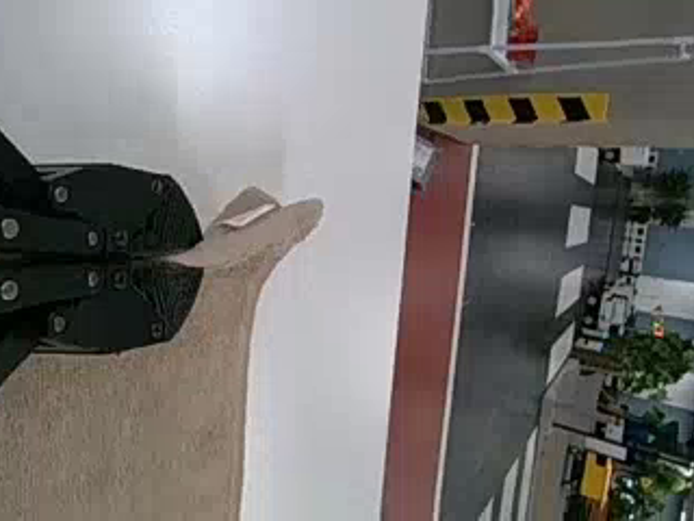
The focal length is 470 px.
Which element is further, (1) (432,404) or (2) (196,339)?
(1) (432,404)

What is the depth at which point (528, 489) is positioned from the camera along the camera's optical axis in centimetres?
584.9

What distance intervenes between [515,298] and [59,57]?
14.520 ft

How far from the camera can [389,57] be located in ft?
1.281

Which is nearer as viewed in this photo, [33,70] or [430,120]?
[33,70]

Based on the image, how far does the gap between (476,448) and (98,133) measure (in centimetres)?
419.9

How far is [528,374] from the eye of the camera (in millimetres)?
5122

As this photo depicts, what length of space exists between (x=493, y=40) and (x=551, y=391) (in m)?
5.982

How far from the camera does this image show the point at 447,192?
2679mm

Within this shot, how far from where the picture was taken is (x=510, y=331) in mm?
4318

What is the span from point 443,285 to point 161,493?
105.74 inches

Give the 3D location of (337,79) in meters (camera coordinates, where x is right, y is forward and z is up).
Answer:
(-0.007, 0.342, 0.132)

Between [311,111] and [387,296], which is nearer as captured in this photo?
[311,111]

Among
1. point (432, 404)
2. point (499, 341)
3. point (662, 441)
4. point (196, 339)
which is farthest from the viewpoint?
point (662, 441)

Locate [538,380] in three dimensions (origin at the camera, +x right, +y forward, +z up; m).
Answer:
(2.360, 5.688, -1.481)

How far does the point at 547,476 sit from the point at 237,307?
26.048 ft

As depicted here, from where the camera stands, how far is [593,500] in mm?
8211

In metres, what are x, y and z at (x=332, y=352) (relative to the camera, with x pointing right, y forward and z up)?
(-0.011, 0.389, -0.076)

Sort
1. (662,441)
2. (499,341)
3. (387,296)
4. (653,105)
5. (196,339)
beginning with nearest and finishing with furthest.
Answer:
(196,339) → (387,296) → (653,105) → (499,341) → (662,441)

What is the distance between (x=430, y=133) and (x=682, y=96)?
113.4cm

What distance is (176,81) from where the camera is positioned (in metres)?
0.241

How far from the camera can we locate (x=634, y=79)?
1586 mm

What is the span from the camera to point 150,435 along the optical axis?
256mm
